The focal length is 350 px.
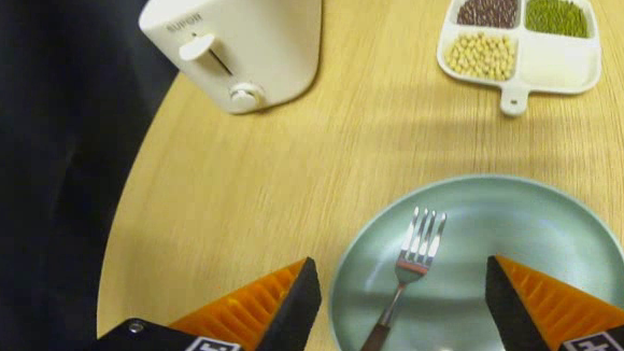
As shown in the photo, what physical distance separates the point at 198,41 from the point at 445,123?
0.751 ft

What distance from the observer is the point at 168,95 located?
48.3 cm

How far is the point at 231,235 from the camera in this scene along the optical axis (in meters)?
0.339

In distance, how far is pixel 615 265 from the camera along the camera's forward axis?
6.56 inches

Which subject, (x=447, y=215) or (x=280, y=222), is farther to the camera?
(x=280, y=222)

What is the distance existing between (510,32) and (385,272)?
0.933 feet

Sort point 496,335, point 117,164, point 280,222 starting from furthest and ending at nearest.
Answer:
point 117,164 > point 280,222 > point 496,335

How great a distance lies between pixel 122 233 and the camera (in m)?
0.414

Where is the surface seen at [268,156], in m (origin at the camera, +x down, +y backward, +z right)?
(-0.021, -0.359, -0.045)

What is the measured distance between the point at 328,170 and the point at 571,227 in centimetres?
21.3

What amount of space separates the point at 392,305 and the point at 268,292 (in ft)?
0.471

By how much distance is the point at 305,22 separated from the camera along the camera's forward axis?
0.341 m

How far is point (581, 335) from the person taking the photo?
0.070 m

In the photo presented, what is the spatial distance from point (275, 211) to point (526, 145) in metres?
0.232

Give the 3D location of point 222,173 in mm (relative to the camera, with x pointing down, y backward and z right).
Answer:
(1, -375, -98)

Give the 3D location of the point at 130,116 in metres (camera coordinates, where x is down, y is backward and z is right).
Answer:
(-0.138, -0.777, -0.454)

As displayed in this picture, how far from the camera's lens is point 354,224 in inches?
11.49

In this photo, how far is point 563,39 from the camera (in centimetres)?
25.2

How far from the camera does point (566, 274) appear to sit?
19.4 centimetres

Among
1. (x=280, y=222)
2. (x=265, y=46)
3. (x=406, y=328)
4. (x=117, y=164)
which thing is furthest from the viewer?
(x=117, y=164)

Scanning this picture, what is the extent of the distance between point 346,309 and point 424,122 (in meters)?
0.196

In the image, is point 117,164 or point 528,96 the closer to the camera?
point 528,96
